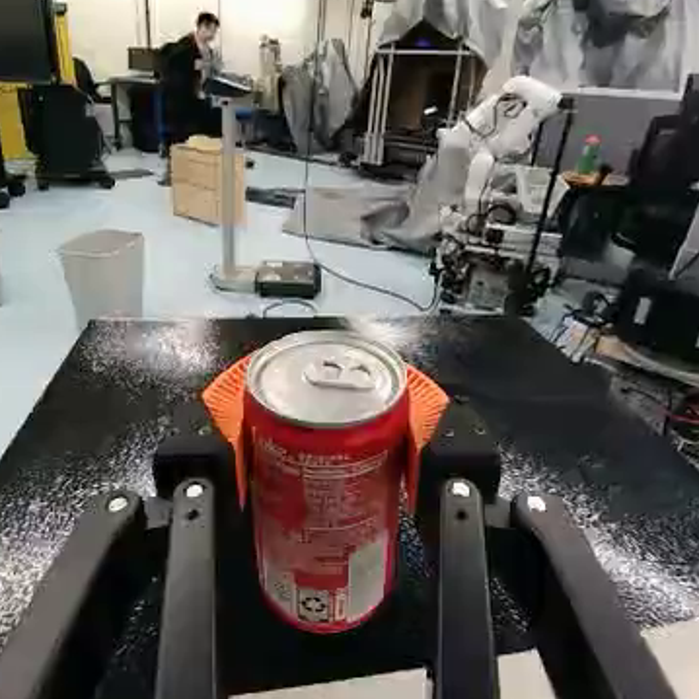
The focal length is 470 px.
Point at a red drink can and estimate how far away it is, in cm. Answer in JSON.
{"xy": [326, 513], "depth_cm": 15.1}
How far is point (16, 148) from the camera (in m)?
4.44
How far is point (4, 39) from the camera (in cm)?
297.8
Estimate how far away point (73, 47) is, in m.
5.88
